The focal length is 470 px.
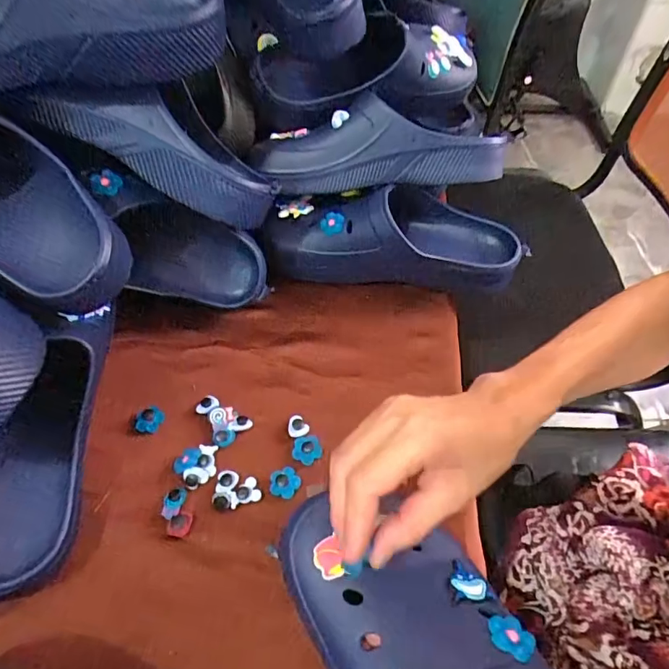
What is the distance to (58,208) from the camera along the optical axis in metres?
0.363

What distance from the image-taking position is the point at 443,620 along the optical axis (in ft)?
0.878

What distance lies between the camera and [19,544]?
1.105 feet

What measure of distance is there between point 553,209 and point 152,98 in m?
0.830

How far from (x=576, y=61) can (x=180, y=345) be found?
1.989 metres

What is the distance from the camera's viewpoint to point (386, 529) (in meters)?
0.256

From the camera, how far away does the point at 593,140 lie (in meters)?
1.680

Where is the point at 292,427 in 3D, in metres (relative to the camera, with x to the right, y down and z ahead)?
(-0.037, 0.082, 0.418)

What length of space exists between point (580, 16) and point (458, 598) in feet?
6.397

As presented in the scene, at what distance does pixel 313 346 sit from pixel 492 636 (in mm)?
287

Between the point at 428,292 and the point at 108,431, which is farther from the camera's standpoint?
the point at 428,292

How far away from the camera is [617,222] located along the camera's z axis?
1540 mm

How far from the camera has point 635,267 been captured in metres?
1.470

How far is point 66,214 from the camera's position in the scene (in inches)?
14.36

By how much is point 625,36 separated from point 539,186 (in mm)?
1471

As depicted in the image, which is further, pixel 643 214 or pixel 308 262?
pixel 643 214

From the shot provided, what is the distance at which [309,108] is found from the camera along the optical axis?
47.8 cm

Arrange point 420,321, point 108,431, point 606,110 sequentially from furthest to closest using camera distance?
point 606,110, point 420,321, point 108,431

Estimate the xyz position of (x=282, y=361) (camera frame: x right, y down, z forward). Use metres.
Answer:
(-0.051, 0.027, 0.469)

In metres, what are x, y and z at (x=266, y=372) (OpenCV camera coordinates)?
(-0.066, 0.037, 0.462)

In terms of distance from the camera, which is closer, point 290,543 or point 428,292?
point 290,543

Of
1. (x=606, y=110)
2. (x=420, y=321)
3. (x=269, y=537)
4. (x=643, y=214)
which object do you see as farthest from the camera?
(x=606, y=110)

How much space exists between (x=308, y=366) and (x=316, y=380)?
19mm
